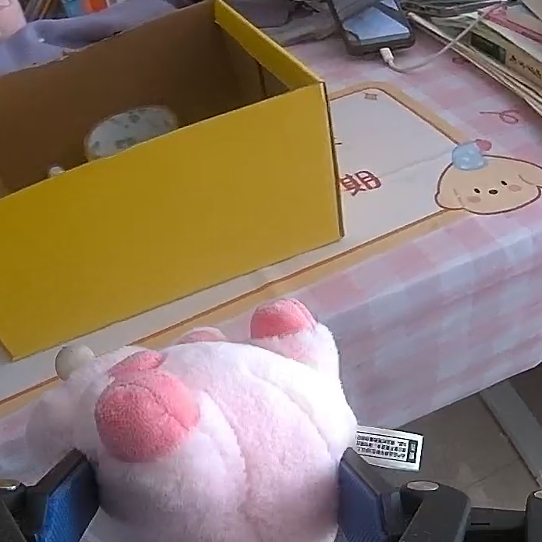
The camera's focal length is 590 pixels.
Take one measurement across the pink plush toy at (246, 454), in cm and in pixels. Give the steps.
Real span ≈ 5.7 cm
Edges: (98, 486), (355, 431)
Apparent span = √((355 - 98)² + (486 - 431)²) = 263 px
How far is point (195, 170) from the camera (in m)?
0.322
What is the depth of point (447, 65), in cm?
53.3
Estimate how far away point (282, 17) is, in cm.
68.4
